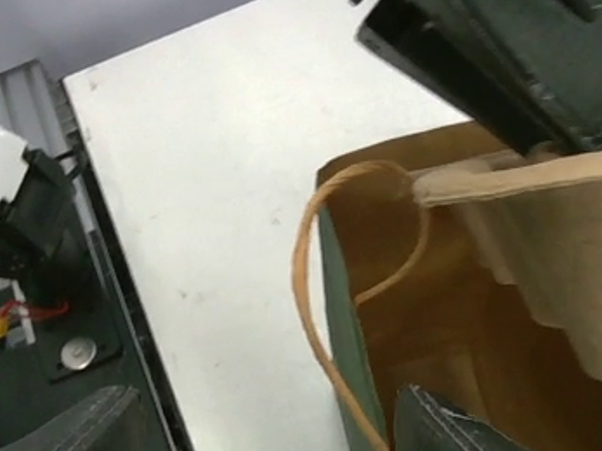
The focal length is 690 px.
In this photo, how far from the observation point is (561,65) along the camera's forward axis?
0.573 feet

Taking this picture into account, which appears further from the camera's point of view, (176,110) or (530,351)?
(176,110)

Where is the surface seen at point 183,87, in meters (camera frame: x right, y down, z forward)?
(-0.125, -0.144, 0.731)

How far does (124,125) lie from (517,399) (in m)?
0.475

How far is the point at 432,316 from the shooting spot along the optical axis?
474mm

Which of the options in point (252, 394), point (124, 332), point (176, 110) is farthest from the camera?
point (176, 110)

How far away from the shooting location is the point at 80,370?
0.557m

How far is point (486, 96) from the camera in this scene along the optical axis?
0.698ft

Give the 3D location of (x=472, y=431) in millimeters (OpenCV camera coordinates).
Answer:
(28, 34, 112)

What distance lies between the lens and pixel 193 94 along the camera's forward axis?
28.53 inches

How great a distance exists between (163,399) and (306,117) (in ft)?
1.018

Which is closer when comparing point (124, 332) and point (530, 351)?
point (530, 351)

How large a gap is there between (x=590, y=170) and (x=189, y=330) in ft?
1.647

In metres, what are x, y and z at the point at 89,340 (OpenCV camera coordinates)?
(-0.180, 0.098, 0.569)

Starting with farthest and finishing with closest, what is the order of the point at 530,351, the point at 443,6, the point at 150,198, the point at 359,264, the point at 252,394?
the point at 150,198, the point at 252,394, the point at 530,351, the point at 359,264, the point at 443,6

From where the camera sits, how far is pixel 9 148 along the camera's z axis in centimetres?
48.2

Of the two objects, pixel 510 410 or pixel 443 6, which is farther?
pixel 510 410

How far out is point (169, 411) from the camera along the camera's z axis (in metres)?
0.540

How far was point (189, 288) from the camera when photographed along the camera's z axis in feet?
1.956

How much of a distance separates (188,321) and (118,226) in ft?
0.423

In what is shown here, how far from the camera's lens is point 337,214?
31.7 cm

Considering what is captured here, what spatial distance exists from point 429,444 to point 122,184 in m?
0.587

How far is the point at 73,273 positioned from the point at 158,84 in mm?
256
